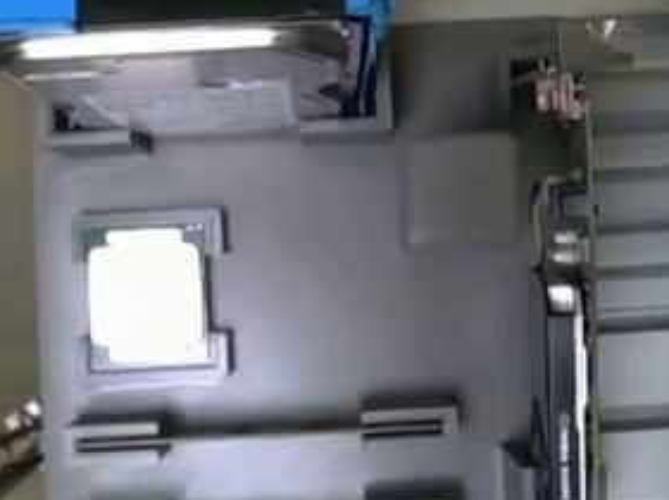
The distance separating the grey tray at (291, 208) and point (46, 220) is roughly 3.8 inches.
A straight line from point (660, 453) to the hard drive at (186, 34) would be 10.4 inches long.
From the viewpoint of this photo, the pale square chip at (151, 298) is 14.0 inches away.
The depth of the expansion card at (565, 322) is 11.5 inches.
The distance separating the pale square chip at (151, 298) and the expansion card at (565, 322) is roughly 6.1 inches.
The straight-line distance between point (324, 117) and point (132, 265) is 3.6 inches.
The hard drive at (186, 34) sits 8.8 inches from the camera.
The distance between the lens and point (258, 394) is 14.5 inches.
